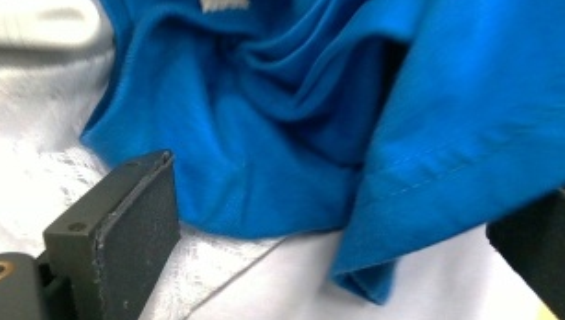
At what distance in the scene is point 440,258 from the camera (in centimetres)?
13.5

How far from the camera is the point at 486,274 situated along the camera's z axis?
5.41 inches

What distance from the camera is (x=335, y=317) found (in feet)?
0.36

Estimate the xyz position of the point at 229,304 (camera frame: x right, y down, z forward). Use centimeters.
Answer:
(-1.4, 3.7, 10.2)

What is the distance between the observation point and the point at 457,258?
0.448 feet

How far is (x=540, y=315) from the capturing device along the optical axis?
138mm

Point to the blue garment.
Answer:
[317, 113]

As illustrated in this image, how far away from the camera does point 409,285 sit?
127mm

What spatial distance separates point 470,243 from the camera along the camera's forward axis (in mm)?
141

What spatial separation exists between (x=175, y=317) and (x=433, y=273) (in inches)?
3.36

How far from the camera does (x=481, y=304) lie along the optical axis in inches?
5.20

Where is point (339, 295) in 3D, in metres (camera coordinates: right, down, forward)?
(0.016, 0.038, 0.111)
